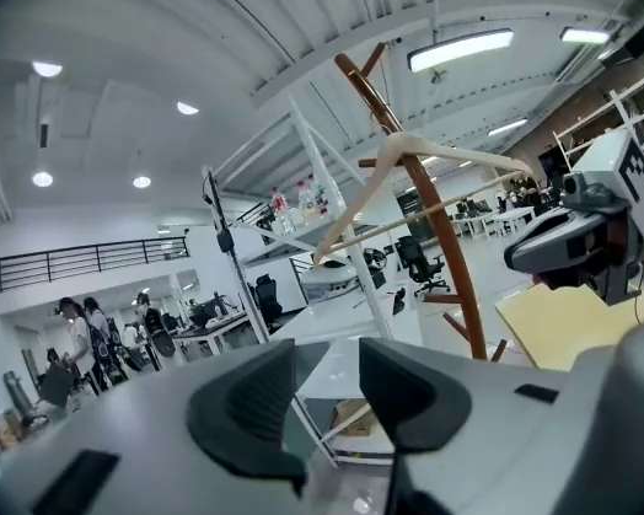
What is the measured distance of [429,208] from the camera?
0.287 m

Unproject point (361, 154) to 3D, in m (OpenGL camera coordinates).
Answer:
(0.698, 1.829, -2.978)

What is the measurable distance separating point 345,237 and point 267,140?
0.569 m

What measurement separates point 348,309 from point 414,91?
290.6cm

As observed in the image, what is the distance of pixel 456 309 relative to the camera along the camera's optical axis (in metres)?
2.369

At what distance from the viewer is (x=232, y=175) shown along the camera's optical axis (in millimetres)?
837

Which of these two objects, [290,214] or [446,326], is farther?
[446,326]

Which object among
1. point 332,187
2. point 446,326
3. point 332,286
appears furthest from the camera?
point 446,326

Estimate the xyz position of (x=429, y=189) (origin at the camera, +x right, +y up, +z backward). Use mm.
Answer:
(187, 118, -285)

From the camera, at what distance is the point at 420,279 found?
291.2cm

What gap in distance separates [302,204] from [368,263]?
999 millimetres

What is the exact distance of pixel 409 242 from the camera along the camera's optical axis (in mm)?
2946

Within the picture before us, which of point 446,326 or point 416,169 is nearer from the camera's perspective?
point 416,169

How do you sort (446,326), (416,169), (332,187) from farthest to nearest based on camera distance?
(446,326) > (332,187) > (416,169)

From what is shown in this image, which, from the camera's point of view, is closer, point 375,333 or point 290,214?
point 375,333

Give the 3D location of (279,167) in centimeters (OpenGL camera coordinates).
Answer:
(-23.3, 48.7, -93.9)

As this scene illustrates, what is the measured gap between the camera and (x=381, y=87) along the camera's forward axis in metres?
1.678

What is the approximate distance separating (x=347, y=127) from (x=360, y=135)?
460 millimetres

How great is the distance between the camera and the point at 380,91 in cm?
175.2

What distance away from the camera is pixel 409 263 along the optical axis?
2.957 m

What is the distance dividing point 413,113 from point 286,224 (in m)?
3.227

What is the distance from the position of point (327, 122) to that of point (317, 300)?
222.7 cm

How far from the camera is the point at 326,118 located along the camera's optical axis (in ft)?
6.614
